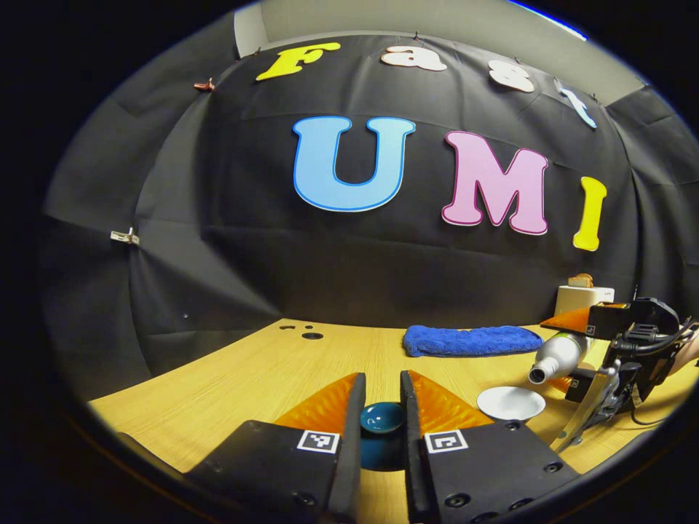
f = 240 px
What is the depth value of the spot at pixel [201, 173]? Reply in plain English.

Roughly 0.548 meters.

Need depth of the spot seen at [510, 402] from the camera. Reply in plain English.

0.160 meters from the camera.

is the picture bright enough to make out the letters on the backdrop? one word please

yes

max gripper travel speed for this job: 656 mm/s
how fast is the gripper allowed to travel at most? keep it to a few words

656 mm/s

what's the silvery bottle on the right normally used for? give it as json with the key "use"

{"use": "holding liquids"}

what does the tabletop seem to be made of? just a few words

light wood or wood laminate

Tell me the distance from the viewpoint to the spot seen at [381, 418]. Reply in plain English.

Roughly 0.086 meters from the viewpoint.

